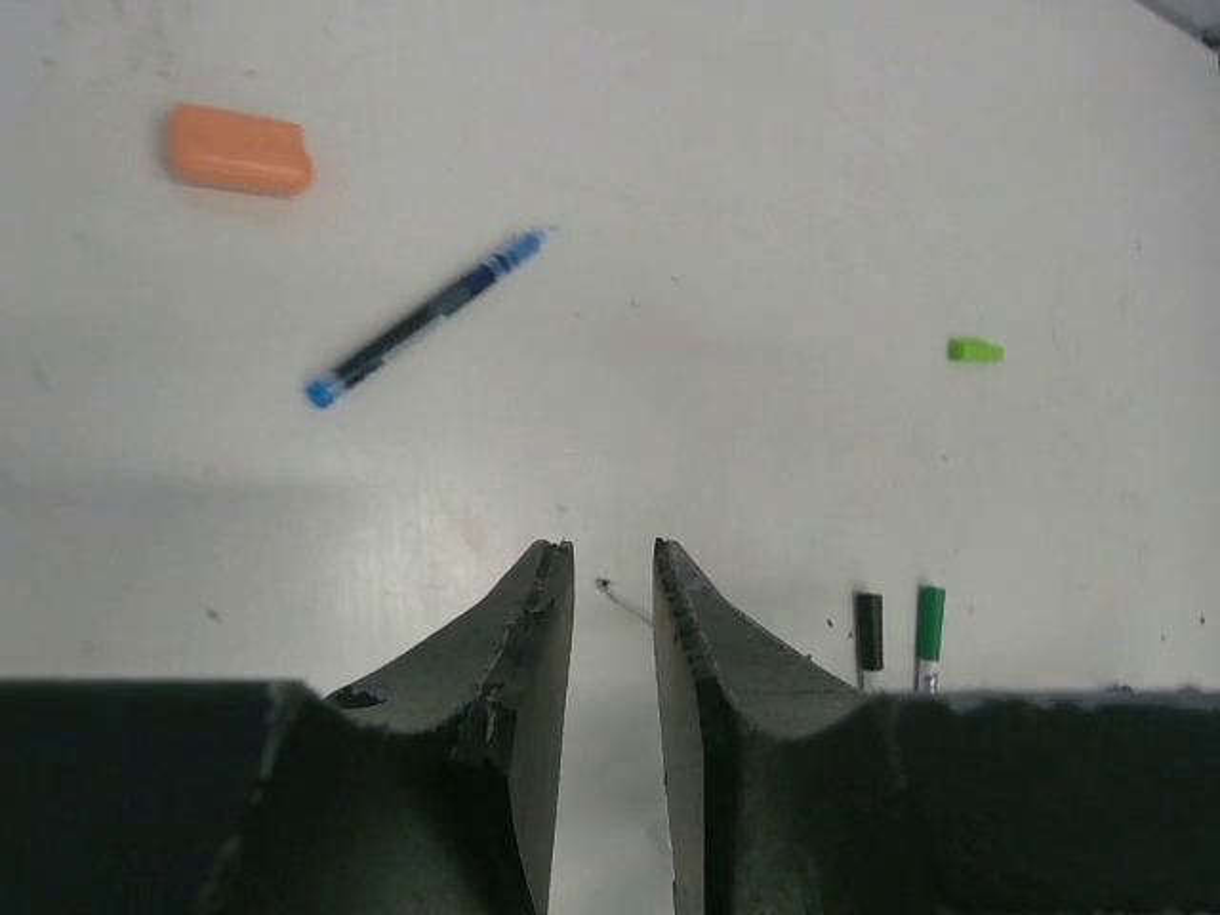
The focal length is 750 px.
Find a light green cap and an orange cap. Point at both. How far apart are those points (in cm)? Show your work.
Light green cap: at (963, 347), depth ≈ 44.8 cm
Orange cap: at (235, 151), depth ≈ 24.1 cm
Difference across the image ≈ 33.6 cm
Depth difference = 44.8 - 24.1 = 20.7 cm
Straight-line distance = sqrt(difference across the image^2 + depth difference^2) = sqrt(33.6^2 + 20.7^2) = 39.5 cm
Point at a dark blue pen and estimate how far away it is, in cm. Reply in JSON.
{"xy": [370, 357], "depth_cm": 26.9}
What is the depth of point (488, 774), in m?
0.060
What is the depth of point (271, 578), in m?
0.257
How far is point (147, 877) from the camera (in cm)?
2.9
